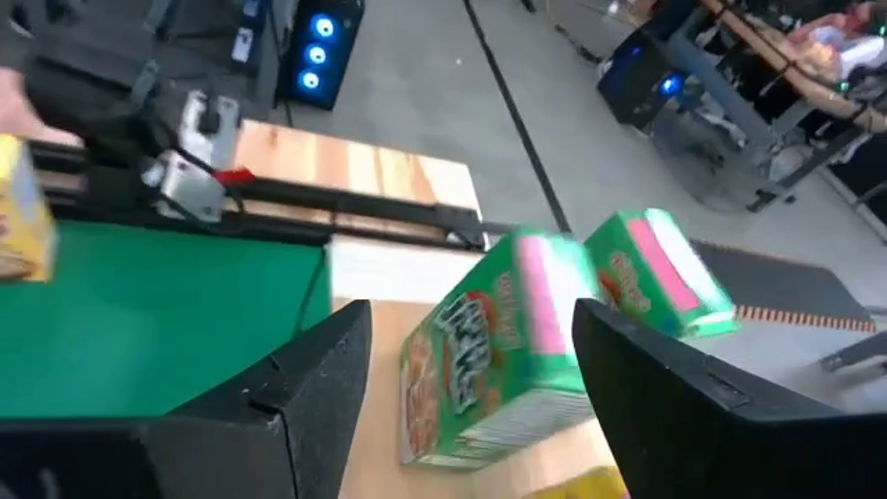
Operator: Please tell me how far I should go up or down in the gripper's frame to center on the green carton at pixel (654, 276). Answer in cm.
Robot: Go 3.7 cm down.
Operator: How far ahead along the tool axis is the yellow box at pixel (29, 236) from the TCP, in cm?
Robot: Approximately 21.2 cm.
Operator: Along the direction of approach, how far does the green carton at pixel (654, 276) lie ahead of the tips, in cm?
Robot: 10.9 cm from the fingertips.
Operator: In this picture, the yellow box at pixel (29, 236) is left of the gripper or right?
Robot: The answer is left.
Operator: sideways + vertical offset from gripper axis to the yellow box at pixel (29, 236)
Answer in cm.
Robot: The gripper should go 31.0 cm left and 5.2 cm down.
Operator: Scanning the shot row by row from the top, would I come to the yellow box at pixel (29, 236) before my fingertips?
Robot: Yes.
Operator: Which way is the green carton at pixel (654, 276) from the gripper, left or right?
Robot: Pretty sure it's right.
